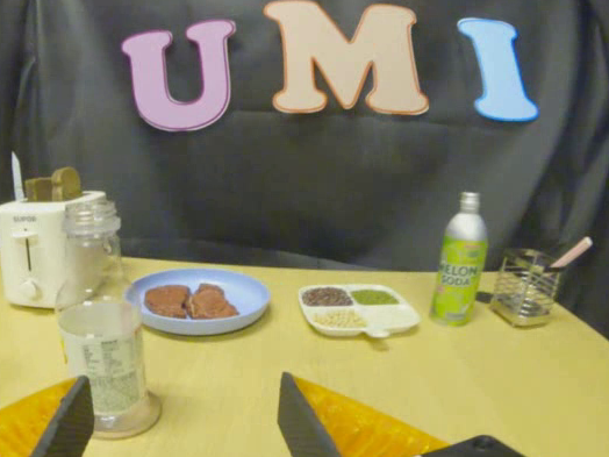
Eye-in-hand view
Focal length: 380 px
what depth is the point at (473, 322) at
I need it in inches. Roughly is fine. 19 inches
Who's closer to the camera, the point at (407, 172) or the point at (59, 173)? The point at (59, 173)
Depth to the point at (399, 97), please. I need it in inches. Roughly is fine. 31 inches
